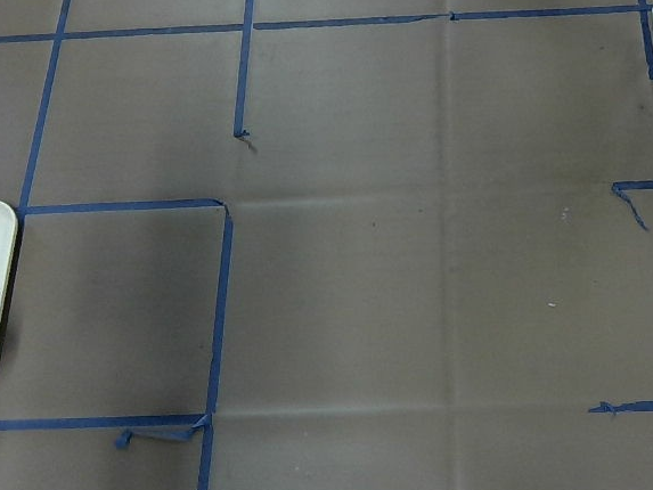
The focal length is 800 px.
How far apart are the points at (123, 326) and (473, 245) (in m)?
0.380
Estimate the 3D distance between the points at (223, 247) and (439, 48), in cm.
34.6
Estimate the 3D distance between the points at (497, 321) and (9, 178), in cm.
58.7
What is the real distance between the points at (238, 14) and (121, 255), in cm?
33.6
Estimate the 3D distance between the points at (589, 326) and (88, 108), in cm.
63.7
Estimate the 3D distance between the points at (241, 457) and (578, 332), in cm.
35.8
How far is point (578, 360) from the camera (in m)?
0.801
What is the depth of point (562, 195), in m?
0.875
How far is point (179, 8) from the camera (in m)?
1.008
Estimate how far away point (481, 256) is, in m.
0.851
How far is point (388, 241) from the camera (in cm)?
86.5
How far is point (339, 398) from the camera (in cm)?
79.8
